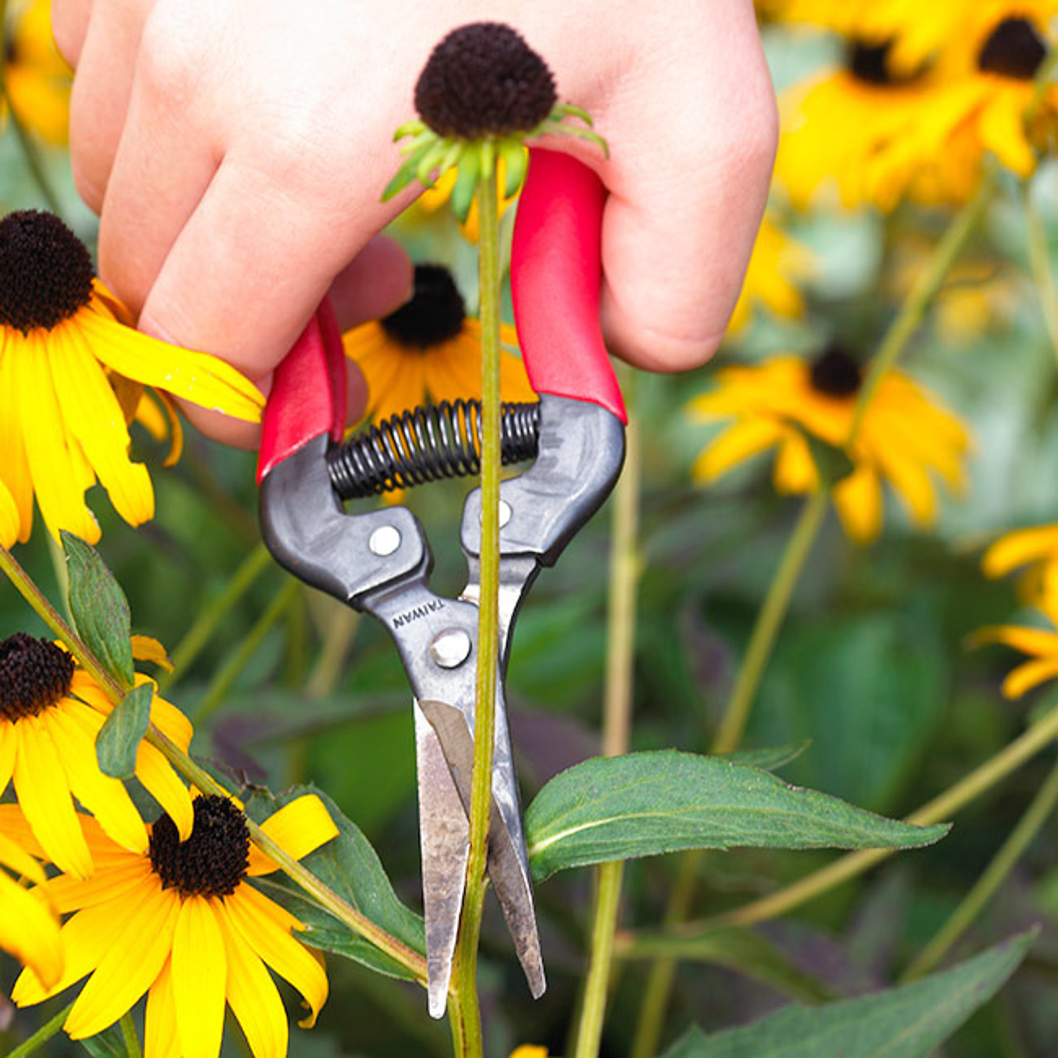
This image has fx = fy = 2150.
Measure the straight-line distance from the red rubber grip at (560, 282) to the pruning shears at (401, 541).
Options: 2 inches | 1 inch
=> 2 inches
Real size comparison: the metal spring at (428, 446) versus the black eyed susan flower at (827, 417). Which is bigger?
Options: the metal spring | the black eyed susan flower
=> the black eyed susan flower
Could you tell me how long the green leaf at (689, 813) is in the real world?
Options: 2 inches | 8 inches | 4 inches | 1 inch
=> 2 inches
